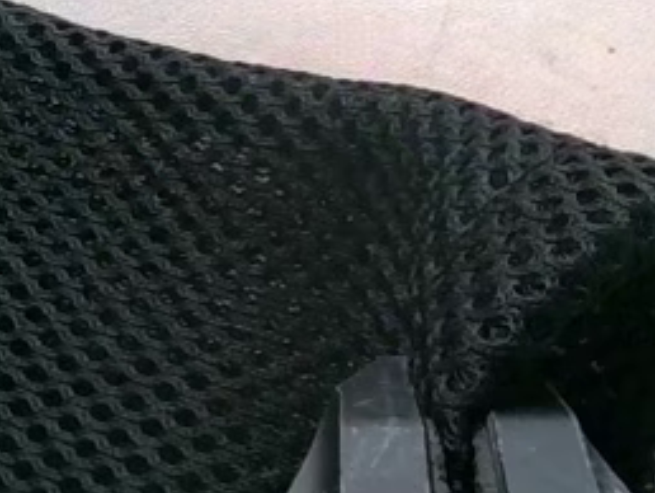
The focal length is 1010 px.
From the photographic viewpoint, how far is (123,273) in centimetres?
10.5

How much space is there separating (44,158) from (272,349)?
0.109 ft

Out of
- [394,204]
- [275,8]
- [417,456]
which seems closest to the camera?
[417,456]

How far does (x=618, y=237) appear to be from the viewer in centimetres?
8.1

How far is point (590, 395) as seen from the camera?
0.085m

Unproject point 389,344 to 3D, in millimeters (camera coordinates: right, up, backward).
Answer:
(6, -9, -94)

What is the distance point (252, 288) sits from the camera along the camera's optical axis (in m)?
0.104

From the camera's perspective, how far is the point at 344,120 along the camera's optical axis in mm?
107

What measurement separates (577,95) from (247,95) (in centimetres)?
7.1

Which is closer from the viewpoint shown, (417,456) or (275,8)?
(417,456)

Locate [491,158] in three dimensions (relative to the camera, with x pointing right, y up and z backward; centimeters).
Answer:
(1.5, 0.8, -9.4)

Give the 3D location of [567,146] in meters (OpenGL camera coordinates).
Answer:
(0.022, 0.009, -0.092)

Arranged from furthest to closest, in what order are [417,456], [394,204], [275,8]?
[275,8]
[394,204]
[417,456]

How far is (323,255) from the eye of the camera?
0.103 metres

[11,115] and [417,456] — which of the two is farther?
[11,115]

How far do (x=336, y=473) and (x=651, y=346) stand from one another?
3.4cm

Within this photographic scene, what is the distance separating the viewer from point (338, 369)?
0.098 metres

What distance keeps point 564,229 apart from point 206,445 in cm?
4.0

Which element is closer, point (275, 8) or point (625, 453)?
point (625, 453)

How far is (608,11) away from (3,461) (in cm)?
12.2

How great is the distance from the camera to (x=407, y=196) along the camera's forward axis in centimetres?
9.9

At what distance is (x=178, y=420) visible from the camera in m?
0.098

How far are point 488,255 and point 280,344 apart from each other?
2.7 cm
